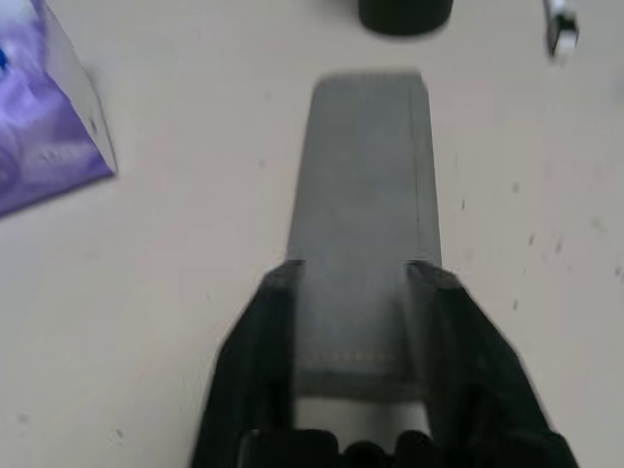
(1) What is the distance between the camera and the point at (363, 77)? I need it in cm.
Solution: 21.7
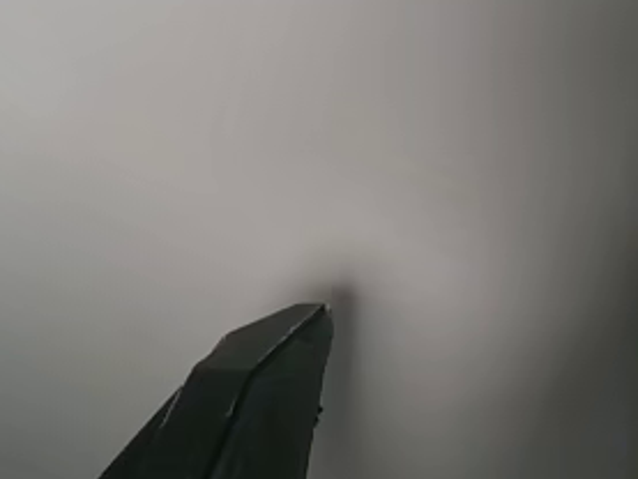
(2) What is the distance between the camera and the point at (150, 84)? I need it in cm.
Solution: 12.1
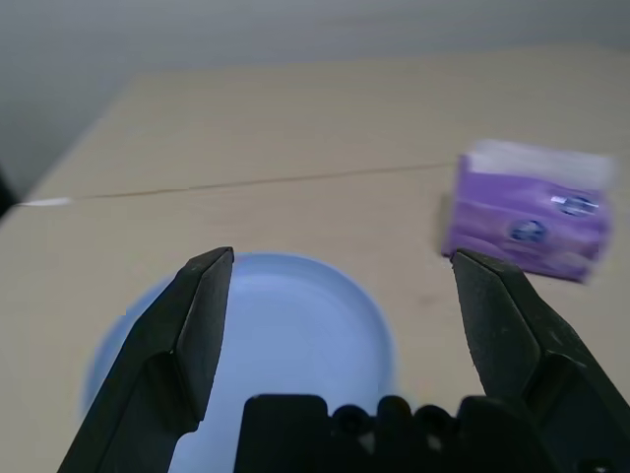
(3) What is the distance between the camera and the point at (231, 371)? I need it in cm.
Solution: 25.5
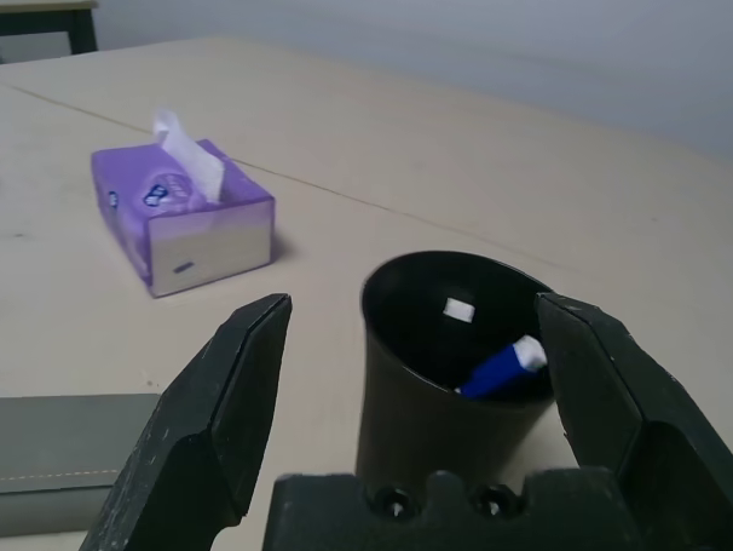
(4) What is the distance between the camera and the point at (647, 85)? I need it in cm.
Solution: 116.9
